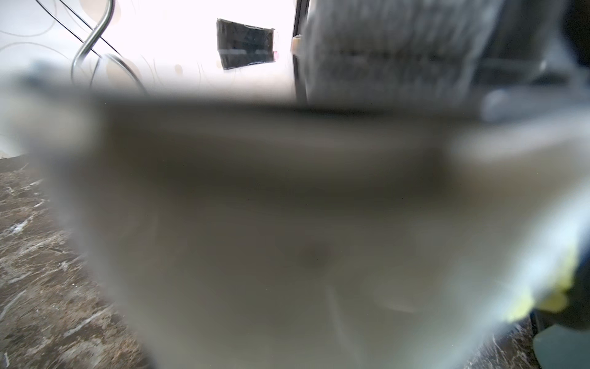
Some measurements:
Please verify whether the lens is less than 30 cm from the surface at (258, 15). No.
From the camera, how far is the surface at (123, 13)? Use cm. Maybe 39.8 cm.
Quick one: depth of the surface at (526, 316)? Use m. Close to 0.253 m.
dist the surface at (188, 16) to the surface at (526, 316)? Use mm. Straight line: 775 mm.
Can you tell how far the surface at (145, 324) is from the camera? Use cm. The camera is 14.4 cm from the surface at (145, 324).
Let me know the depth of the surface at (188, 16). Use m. It's 0.477 m away.
